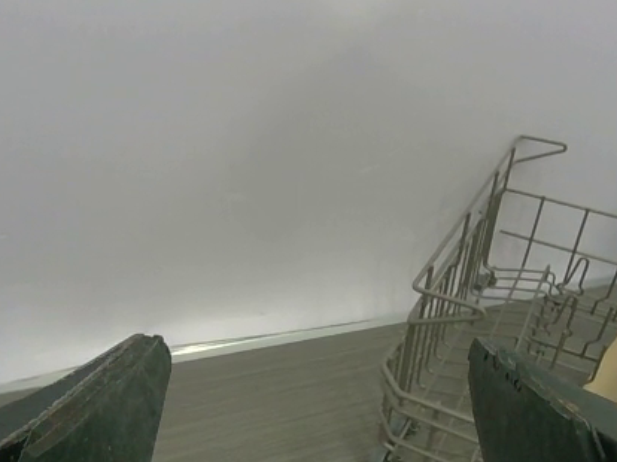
Check whether the distance from the camera to the spot at pixel (164, 130) exceeds 12 in.
Options: No | Yes
=> Yes
Check whether the distance from the camera to the spot at pixel (556, 441) exceeds 2 in.
Options: No | Yes
=> Yes
Check whether the distance from the camera to the spot at pixel (84, 415) exceeds 7 in.
Options: No | Yes
=> No
